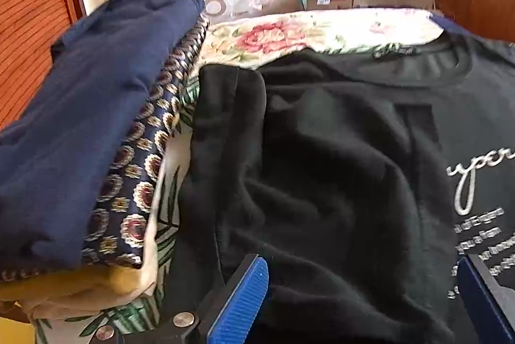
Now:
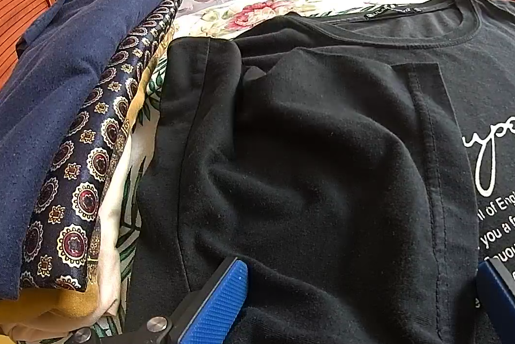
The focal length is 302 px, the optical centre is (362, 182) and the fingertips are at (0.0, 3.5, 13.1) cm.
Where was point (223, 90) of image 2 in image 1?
[253, 115]
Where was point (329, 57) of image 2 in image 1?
[341, 95]
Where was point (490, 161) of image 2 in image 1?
[469, 186]
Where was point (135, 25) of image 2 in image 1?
[174, 47]
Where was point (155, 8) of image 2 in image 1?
[188, 32]
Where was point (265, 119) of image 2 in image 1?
[288, 142]
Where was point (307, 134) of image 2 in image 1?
[323, 157]
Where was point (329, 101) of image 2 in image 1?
[341, 132]
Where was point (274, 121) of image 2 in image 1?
[296, 145]
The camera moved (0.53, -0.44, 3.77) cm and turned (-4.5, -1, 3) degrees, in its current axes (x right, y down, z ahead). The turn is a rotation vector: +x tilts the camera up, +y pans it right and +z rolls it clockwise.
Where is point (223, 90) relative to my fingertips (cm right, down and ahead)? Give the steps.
Match in image 1: (253, 115)
Lens distortion: too large to triangulate
Depth ≈ 16.0 cm
Right of the camera ≈ -8.3 cm
Down from the camera ≈ -5.5 cm
Offset = (right, down, depth) − fingertips = (-8.3, -5.5, 16.0) − (0.0, 3.5, 13.1) = (-8.3, -9.0, 2.9) cm
Between the fingers? no
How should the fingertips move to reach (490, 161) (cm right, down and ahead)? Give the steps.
Match in image 1: (469, 186)
Lens distortion: too large to triangulate
Depth ≈ 14.4 cm
Right of the camera ≈ 6.6 cm
Down from the camera ≈ -1.1 cm
Offset = (right, down, depth) − fingertips = (6.6, -1.1, 14.4) − (0.0, 3.5, 13.1) = (6.6, -4.6, 1.3) cm
Between the fingers? no
